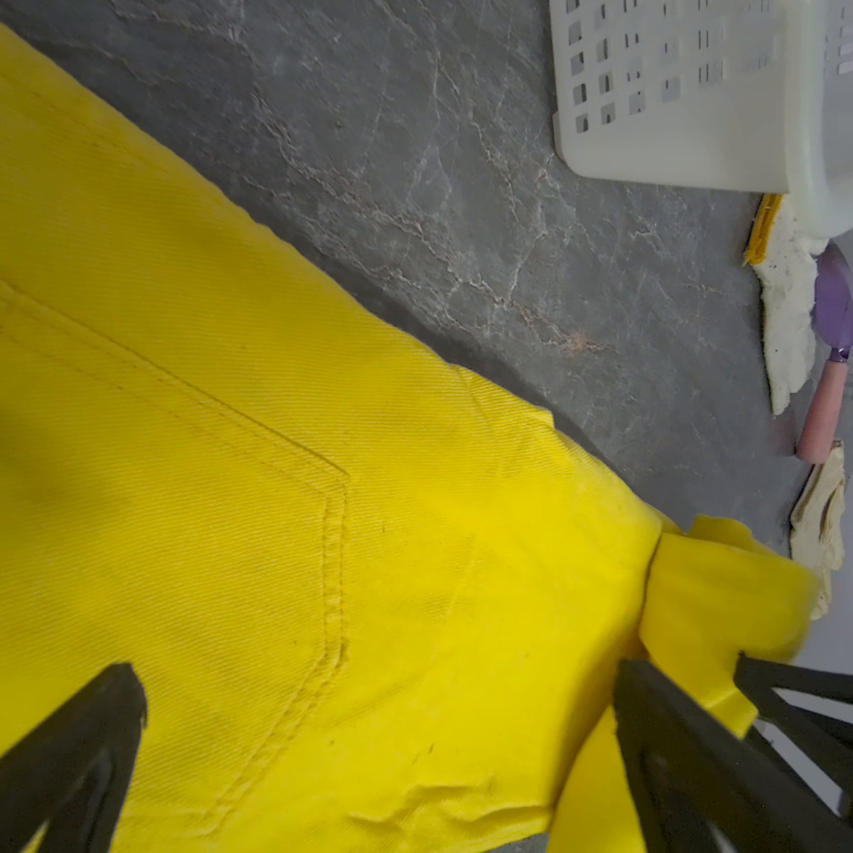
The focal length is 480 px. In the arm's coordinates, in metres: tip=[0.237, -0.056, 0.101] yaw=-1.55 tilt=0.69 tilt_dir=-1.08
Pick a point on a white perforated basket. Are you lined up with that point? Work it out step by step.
White perforated basket: at (812, 99)
Spot straight below the gripper: (232, 559)
Error right in the image ≈ 0.134 m
Error up in the image ≈ 0.123 m
Image right, in the arm's axes = (cos(yaw), sin(yaw)) = (cos(-1.55), sin(-1.55)) = (0.021, -1.000)
Image up, in the arm's axes = (-sin(yaw), cos(yaw)) = (1.000, 0.021)
Move = error right · image right + error up · image up = 0.134 · (0.021, -1.000) + 0.123 · (1.000, 0.021) = (0.126, -0.131) m
New position = tip + move = (0.237, -0.056) + (0.126, -0.131) = (0.363, -0.187) m
Distance to move = √(0.126² + (-0.131)²) = 0.182 m
Lined up (within 0.02 m)? 0.182 ≥ 0.02, so no
